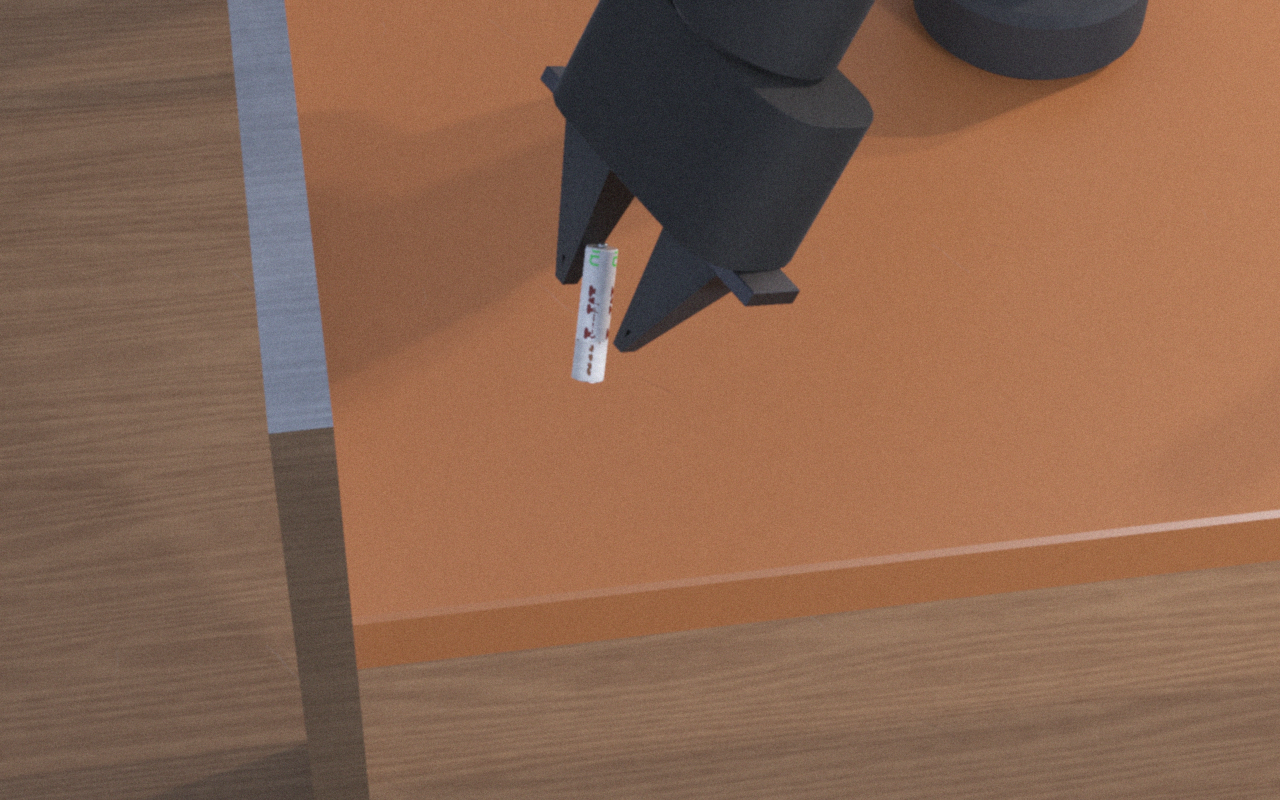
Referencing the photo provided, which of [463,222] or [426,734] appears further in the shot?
[426,734]

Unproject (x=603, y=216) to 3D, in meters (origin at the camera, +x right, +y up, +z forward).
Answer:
(-0.012, 0.059, 0.874)

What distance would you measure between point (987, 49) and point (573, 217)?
294 mm

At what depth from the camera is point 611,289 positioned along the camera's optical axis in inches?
34.55

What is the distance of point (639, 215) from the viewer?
1.060 metres

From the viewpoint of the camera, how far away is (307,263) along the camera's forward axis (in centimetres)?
88.0

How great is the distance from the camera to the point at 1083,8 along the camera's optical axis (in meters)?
1.093

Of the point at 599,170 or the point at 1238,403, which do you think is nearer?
the point at 599,170

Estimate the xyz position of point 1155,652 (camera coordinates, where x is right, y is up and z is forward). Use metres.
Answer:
(0.371, -0.182, 1.949)

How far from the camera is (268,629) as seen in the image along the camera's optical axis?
194.4cm

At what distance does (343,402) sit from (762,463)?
0.155 metres

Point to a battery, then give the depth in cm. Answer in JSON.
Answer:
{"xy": [594, 312], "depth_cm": 87.6}

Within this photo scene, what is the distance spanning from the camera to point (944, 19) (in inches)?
43.79

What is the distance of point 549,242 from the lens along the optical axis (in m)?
1.049

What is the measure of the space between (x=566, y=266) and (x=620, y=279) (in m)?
0.154

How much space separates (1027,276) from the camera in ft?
3.421

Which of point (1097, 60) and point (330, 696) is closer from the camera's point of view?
point (330, 696)

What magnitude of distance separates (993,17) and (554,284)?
0.216m
